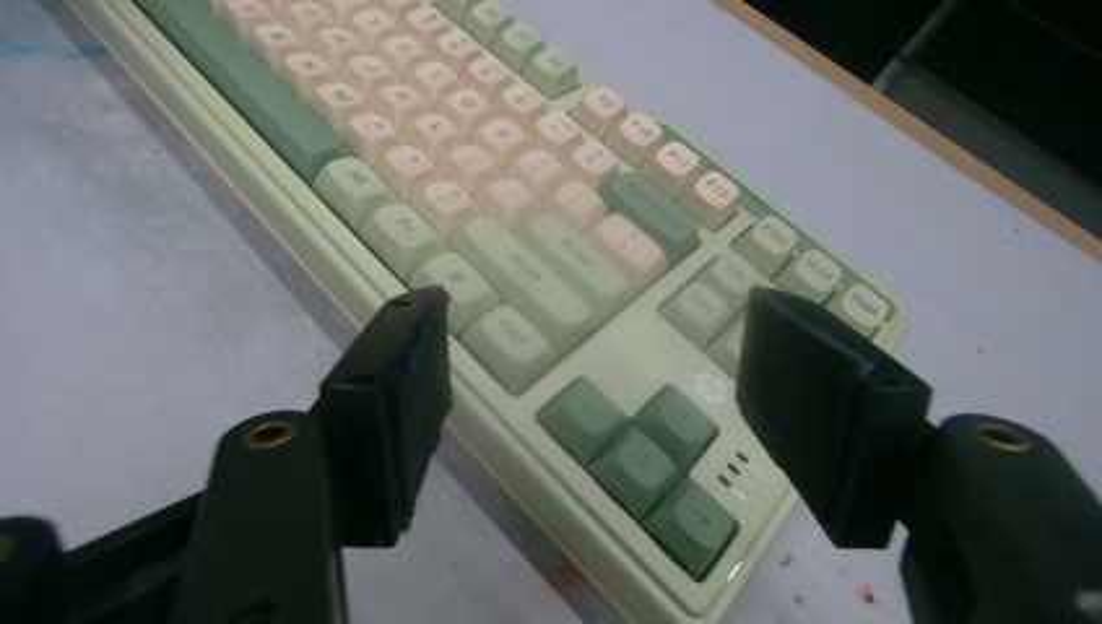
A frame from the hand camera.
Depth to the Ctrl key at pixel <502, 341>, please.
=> About 15.4 cm.
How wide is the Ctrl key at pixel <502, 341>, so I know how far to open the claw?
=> About 2.1 cm.
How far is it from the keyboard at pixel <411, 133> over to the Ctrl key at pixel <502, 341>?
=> About 8.8 cm.
